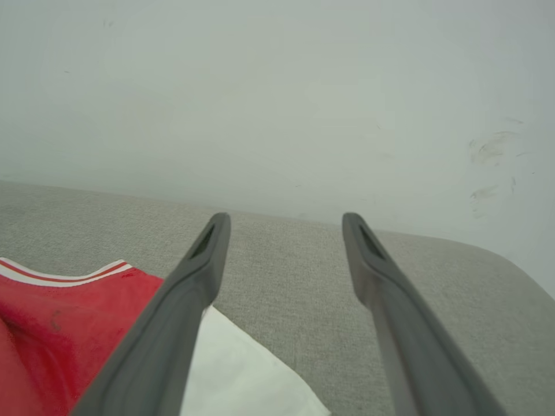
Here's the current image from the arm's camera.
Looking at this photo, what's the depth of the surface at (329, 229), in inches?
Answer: 16
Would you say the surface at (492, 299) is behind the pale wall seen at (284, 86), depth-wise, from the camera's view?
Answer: no
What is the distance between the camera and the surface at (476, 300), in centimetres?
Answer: 30
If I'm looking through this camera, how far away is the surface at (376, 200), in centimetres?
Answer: 59
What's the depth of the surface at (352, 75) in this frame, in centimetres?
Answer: 49
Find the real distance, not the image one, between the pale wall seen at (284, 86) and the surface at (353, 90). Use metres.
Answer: 0.12
